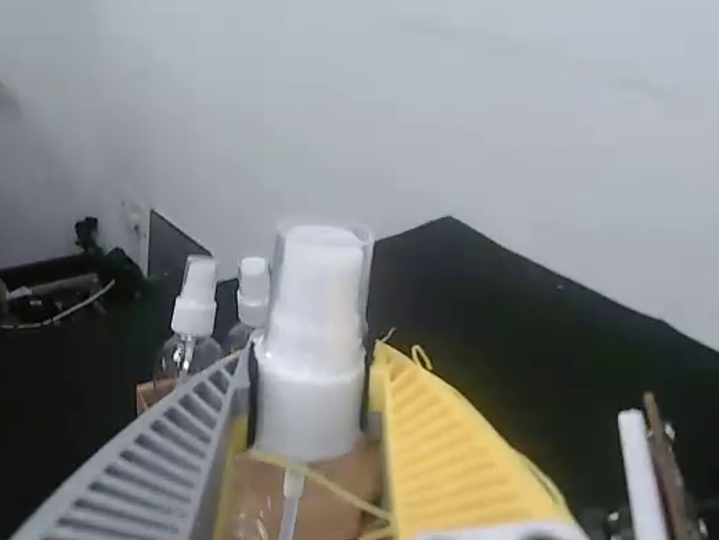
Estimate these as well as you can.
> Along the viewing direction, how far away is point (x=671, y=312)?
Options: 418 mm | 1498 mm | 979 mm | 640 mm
640 mm
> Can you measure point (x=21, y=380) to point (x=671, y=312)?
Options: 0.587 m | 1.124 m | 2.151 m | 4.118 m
0.587 m
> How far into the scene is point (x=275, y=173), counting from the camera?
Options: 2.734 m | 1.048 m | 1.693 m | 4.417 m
1.048 m
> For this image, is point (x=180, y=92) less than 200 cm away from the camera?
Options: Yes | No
Yes
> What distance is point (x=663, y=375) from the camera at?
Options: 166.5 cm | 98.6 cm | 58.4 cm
58.4 cm
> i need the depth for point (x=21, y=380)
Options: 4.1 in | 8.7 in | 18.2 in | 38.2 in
18.2 in
